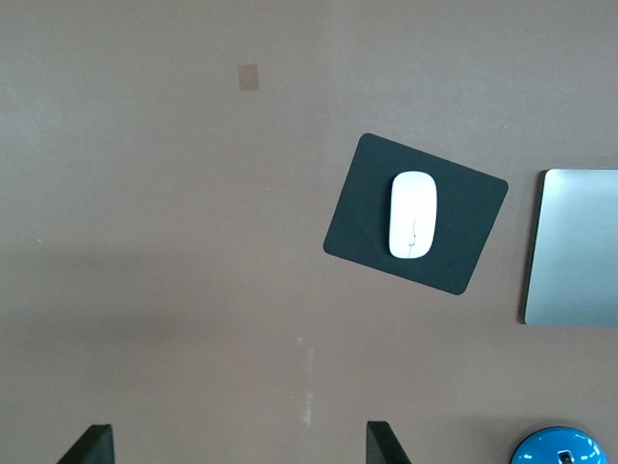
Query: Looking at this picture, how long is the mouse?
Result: 11.2 cm.
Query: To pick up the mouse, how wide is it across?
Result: 5.8 cm.
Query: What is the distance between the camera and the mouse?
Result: 54.0 cm.
